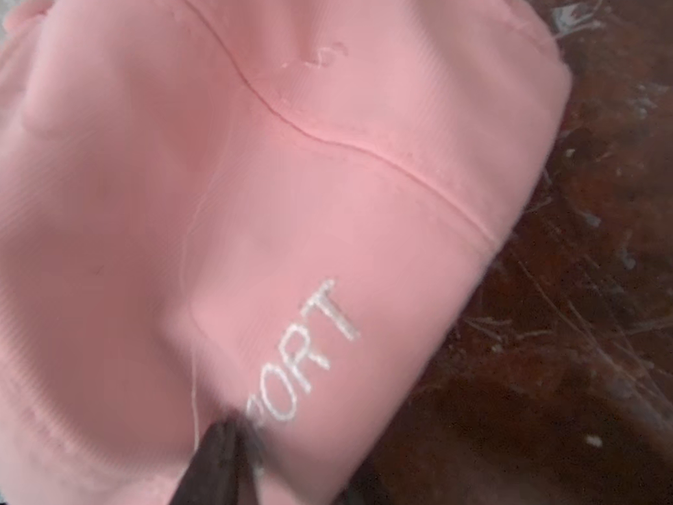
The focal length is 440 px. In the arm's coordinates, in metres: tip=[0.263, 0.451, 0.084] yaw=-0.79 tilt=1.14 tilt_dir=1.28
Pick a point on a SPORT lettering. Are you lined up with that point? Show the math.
SPORT lettering: pixel (305, 350)
Where the gripper would land if it went straight down: (446, 436)
Gap right in the image ~ 0.015 m (measured in the arm's xy plane; from this camera angle, the point appears left of the landing spot)
Gap up in the image ~ 0.016 m
Image right, in the arm's axes = (cos(yaw), sin(yaw)) = (cos(-0.79), sin(-0.79)) = (0.704, -0.710)
Image up, in the arm's axes = (-sin(yaw), cos(yaw)) = (0.710, 0.704)
Move = gap right * image right + gap up * image up = 0.015 * (0.704, -0.710) + 0.016 * (0.710, 0.704) = (0.022, 0.001) m
New position = tip + move = (0.263, 0.451) + (0.022, 0.001) = (0.285, 0.452) m
Distance to move = sqrt(0.022**2 + 0.001**2) = 0.022 m
Lined up (within 0.02 m)? 0.022 >= 0.02, so no
